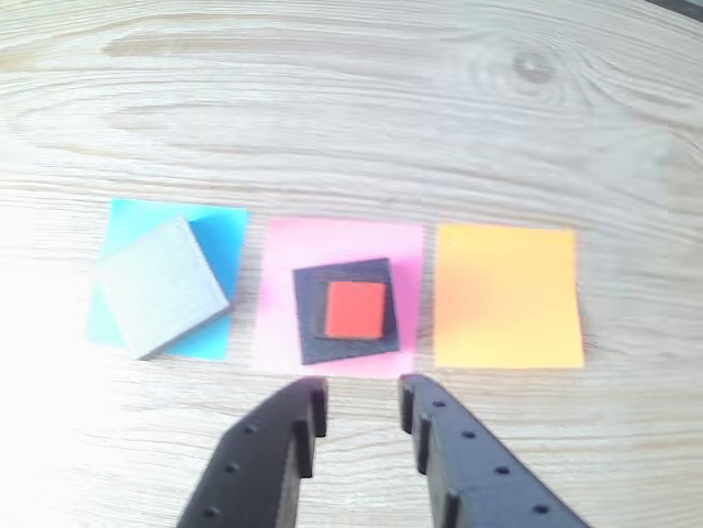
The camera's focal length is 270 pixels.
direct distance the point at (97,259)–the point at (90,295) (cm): 4.0
